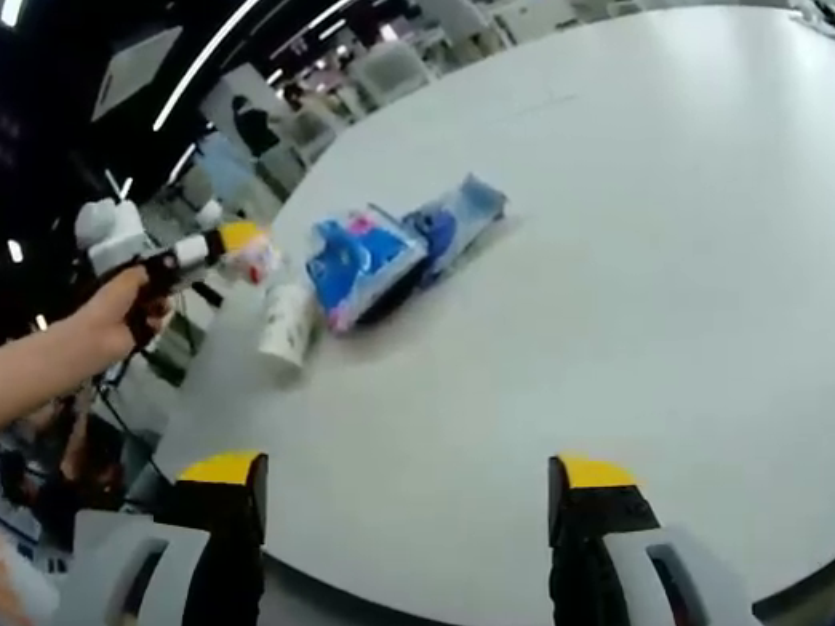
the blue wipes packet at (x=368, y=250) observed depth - 296 mm
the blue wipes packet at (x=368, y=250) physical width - 107 mm
